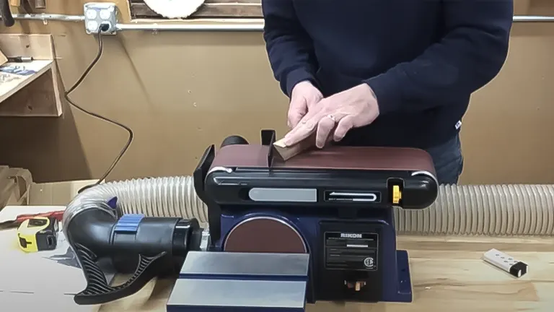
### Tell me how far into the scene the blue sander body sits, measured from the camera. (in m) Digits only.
1.81

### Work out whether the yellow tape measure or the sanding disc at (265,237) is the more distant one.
yellow tape measure

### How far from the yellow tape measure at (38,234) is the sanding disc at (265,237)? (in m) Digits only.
0.56

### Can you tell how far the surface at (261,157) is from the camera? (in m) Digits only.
1.87

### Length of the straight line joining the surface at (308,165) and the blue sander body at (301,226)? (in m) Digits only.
0.11

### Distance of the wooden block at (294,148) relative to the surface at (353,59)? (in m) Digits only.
0.42

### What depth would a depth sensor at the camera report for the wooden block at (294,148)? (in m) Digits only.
1.88

